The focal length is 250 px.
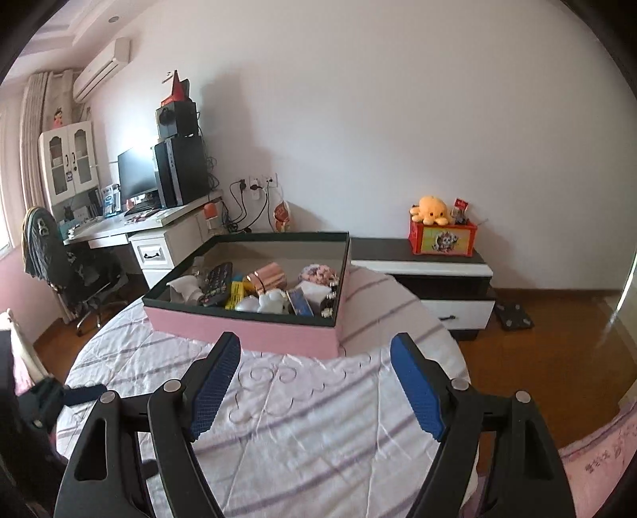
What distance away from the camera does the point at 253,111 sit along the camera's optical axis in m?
1.121

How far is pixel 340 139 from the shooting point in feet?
3.702

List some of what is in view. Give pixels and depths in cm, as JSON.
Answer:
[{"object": "remote", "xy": [217, 284], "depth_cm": 36.0}]

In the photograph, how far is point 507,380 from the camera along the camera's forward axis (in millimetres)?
822

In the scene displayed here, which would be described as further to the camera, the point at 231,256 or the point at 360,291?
the point at 231,256

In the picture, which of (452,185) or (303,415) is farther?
(452,185)

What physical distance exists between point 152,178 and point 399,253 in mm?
1564

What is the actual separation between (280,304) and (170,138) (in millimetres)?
1190

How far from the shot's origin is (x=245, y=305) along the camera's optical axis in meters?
0.285

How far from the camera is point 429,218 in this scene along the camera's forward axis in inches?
40.65

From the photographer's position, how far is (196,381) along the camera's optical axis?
0.072m

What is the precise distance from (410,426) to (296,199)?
4.260 ft

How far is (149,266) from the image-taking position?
1078 mm

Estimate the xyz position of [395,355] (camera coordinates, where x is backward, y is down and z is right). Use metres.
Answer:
(-0.104, 0.038, 0.038)

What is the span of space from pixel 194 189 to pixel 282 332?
1.229 meters

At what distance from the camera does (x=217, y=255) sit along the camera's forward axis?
1.615 feet

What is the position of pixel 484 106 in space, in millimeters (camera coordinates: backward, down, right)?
(-843, -891, 918)

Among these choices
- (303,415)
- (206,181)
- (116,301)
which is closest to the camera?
(303,415)
